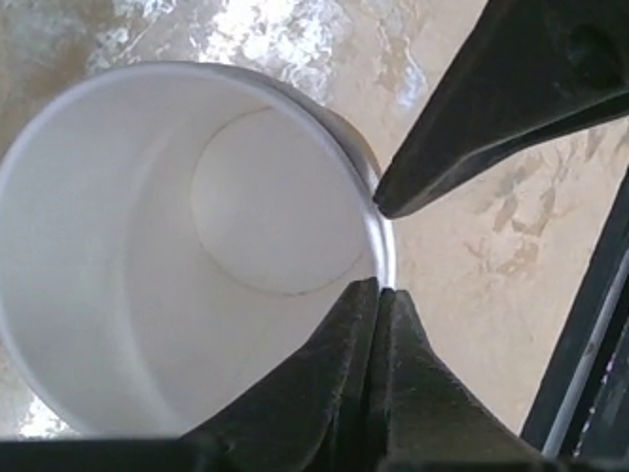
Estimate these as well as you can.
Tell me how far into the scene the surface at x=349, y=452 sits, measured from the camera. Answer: I'd say 78 mm.
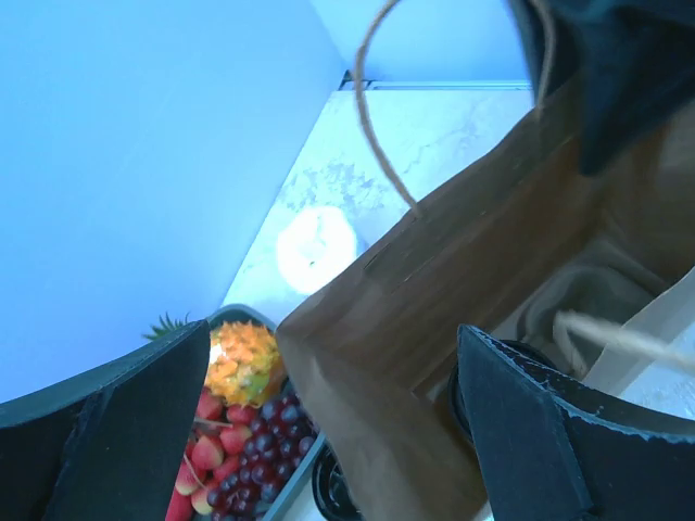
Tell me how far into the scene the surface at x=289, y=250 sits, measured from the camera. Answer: I'd say 503 mm.
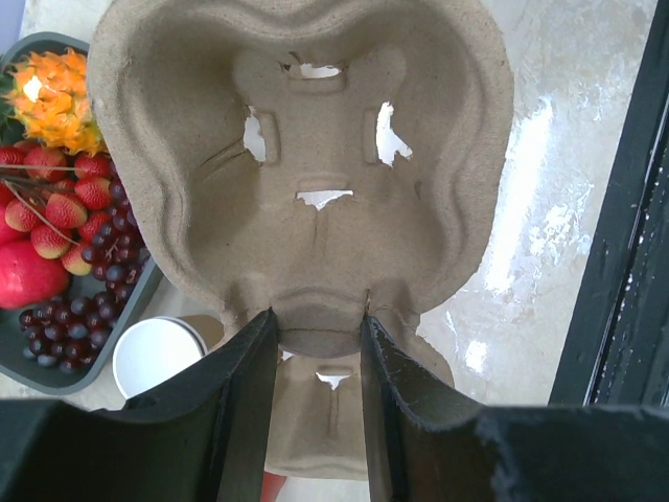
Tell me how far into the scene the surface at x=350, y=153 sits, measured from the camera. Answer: I'd say 140 mm.
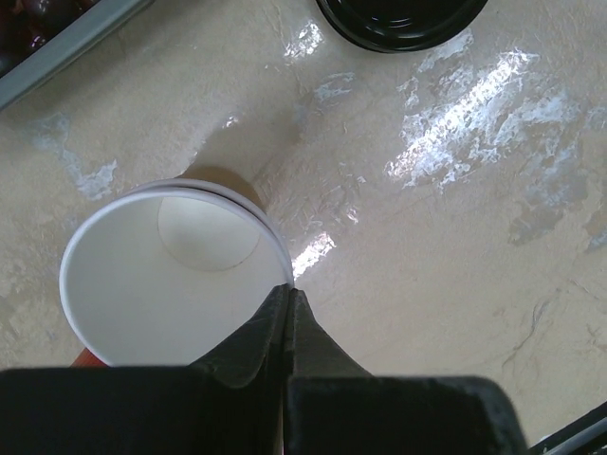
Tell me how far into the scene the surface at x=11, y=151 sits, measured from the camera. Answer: I'd say 226 mm.
